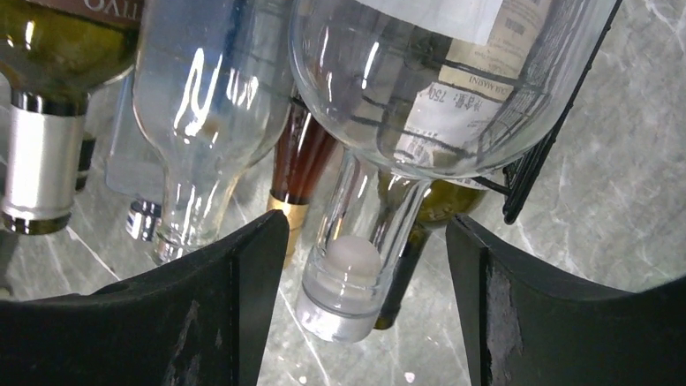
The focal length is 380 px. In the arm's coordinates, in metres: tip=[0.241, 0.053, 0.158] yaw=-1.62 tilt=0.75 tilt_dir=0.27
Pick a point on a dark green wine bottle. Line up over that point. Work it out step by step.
Dark green wine bottle: pixel (453, 197)
Where the gripper would land: (366, 223)
Error right in the image ≈ 0.023 m
Error up in the image ≈ -0.007 m, ignoring height (the point only appears above the landing spot because of the viewpoint)
Image right, in the arm's axes = (cos(yaw), sin(yaw)) = (cos(-1.62), sin(-1.62)) = (-0.049, -0.999)
Image up, in the arm's axes = (-sin(yaw), cos(yaw)) = (0.999, -0.049)
Move = error right × image right + error up × image up = 0.023 × (-0.049, -0.999) + (-0.007) × (0.999, -0.049) = (-0.008, -0.023) m
Target = tip + move = (0.241, 0.053) + (-0.008, -0.023) = (0.233, 0.030) m
Length of the move = √((-0.008)² + (-0.023)²) = 0.024 m
Lined up before moving (within 0.02 m)? 0.024 ≥ 0.02, so no
